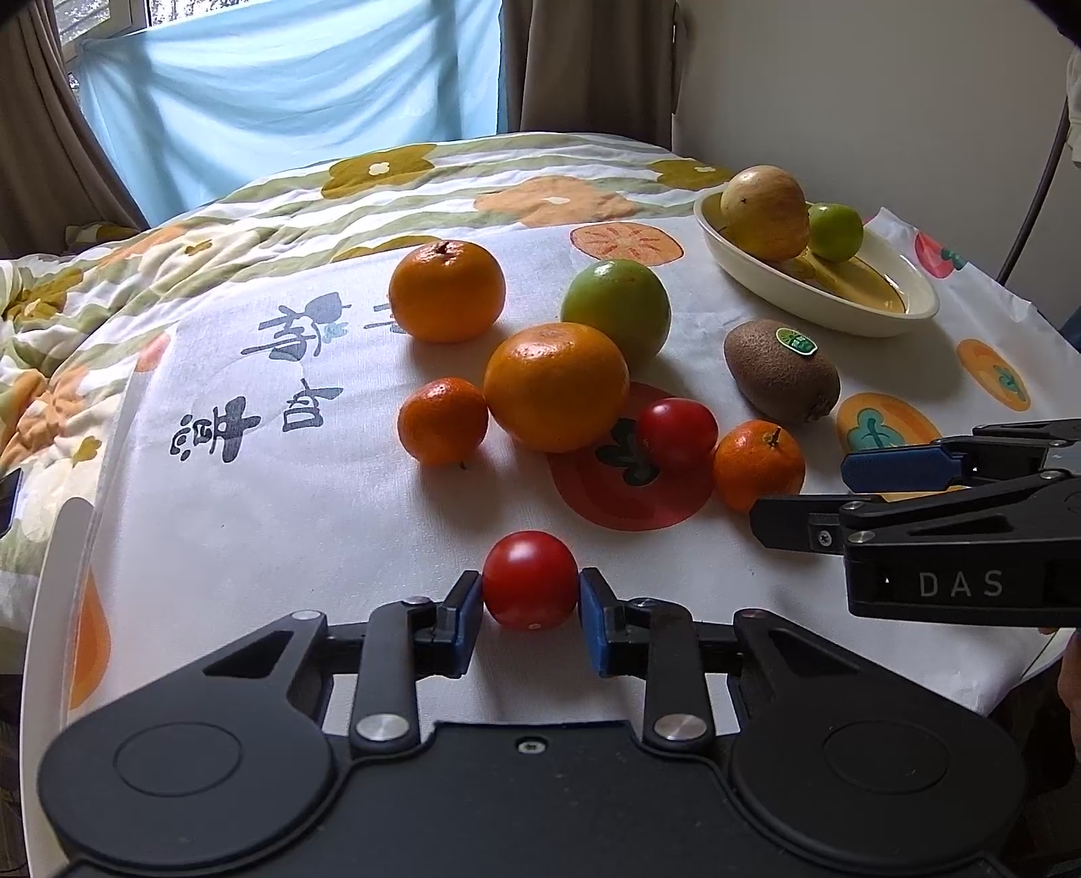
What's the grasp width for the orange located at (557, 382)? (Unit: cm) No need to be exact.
Roughly 6 centimetres
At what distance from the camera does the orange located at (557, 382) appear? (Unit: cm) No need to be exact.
Roughly 18 centimetres
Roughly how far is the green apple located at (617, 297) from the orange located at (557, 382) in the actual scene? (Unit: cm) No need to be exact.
Roughly 6 centimetres
